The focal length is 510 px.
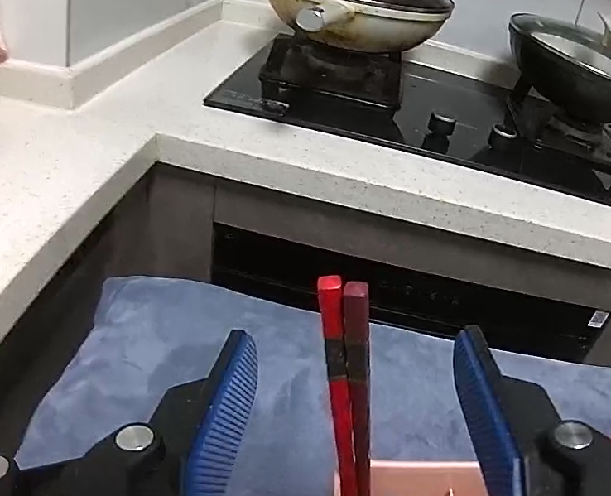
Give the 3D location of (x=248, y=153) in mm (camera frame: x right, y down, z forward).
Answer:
(-68, -111, 595)

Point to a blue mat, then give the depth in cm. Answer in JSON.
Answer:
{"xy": [269, 414], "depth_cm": 38.7}

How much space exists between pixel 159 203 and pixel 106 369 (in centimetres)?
32.7

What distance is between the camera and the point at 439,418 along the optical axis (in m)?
0.400

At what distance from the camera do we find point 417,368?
17.37 inches

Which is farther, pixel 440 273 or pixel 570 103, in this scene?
pixel 570 103

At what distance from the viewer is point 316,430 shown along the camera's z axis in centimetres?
38.1

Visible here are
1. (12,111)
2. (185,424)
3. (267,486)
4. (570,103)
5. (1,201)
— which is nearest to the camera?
(185,424)

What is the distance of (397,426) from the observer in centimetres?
39.2

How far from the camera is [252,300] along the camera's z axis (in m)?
0.485

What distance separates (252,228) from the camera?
0.670 m

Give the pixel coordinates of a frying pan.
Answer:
(588, 66)

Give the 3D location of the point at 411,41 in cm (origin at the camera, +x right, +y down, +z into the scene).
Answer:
(16.1, -31.7, 72.7)

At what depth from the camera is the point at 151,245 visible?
0.718 meters

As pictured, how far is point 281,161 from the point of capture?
1.946ft

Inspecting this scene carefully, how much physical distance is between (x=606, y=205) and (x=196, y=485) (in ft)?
2.410

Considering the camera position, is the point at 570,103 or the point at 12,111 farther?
the point at 570,103

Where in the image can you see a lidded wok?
(356, 0)

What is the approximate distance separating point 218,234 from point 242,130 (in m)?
0.148

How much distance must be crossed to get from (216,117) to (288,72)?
18.6 centimetres
